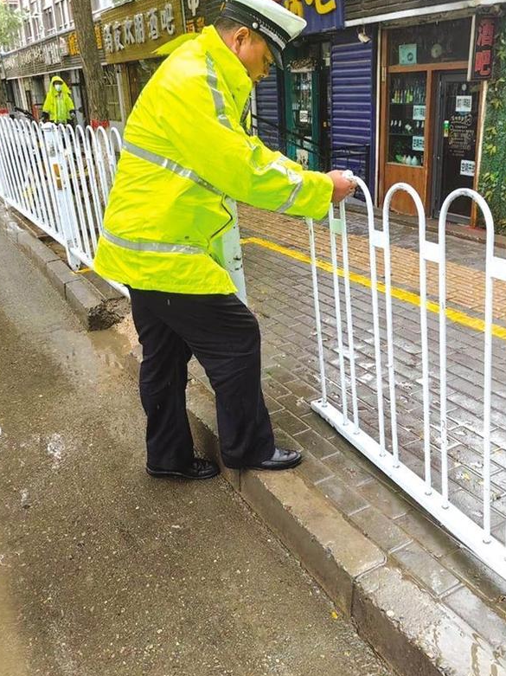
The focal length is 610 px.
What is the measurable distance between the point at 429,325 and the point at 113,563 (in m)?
3.00

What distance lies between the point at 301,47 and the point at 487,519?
10410 millimetres

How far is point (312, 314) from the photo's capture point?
4948 mm

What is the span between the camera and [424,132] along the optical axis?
8.71 metres

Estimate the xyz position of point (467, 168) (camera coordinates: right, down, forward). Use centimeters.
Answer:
(294, -232, 827)

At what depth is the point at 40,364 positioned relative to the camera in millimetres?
4496

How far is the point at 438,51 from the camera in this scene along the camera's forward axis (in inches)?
321

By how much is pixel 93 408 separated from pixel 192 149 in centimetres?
220

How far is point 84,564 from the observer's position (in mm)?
2617

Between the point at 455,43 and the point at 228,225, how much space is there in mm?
6920

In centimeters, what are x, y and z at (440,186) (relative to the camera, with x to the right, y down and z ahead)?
(274, -221, 884)

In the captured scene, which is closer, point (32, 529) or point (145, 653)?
point (145, 653)

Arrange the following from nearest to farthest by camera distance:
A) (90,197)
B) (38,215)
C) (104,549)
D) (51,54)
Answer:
1. (104,549)
2. (90,197)
3. (38,215)
4. (51,54)

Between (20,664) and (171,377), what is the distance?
1.26m

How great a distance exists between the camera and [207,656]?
2.19 metres

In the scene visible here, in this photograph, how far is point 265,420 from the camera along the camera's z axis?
2816 mm

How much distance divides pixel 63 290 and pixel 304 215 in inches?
151

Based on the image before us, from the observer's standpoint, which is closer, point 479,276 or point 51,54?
point 479,276

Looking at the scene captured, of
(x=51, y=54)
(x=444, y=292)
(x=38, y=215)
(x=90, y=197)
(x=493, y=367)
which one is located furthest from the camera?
(x=51, y=54)

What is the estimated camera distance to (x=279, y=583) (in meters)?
2.48

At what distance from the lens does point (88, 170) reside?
16.4 feet

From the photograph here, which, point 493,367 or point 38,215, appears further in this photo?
point 38,215

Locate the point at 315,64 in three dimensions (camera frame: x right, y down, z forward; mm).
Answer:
(1093, -4803, 10603)
